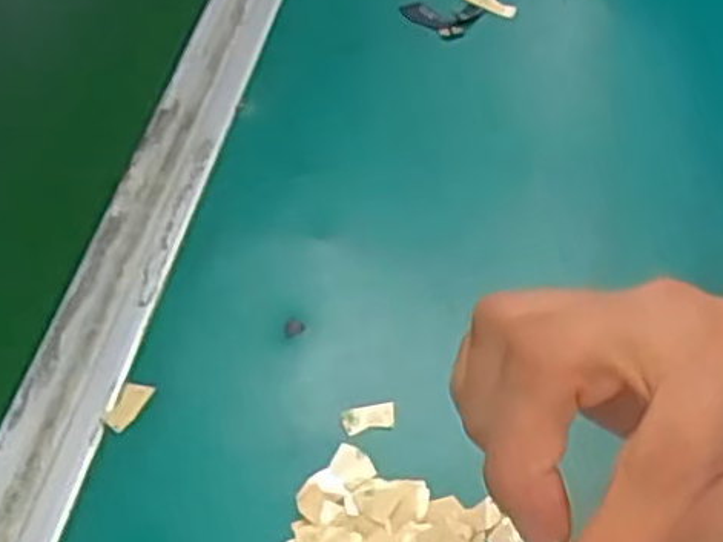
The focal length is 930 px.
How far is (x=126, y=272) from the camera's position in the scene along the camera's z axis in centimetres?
41.8

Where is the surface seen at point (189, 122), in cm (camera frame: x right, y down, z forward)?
(-8.1, -7.2, 47.6)

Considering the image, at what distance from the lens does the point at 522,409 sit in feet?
0.62

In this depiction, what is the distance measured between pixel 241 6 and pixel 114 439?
25.9 centimetres

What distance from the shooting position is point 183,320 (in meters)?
0.40

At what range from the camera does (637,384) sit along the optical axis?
7.84 inches

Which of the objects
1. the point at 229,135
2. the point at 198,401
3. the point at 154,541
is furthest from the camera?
the point at 229,135

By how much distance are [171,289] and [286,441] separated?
0.299 ft

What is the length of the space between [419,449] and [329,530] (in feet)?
0.15

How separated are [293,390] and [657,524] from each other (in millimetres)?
217

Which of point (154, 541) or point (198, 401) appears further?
point (198, 401)

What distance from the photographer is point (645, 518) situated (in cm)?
17.6

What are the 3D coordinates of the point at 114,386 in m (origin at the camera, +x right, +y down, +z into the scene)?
(-0.093, 0.045, 0.381)

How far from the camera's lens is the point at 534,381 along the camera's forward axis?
19.0 centimetres

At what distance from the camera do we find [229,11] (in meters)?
0.52

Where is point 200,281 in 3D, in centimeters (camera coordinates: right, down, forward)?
(-6.6, 0.5, 41.0)

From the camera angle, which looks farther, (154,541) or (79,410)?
(79,410)

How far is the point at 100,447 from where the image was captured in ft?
1.20

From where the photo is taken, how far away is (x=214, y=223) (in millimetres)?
428

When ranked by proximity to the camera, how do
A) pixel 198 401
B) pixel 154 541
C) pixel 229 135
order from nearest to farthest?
pixel 154 541 < pixel 198 401 < pixel 229 135

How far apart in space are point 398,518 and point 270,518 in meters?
0.04

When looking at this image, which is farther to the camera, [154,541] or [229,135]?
[229,135]
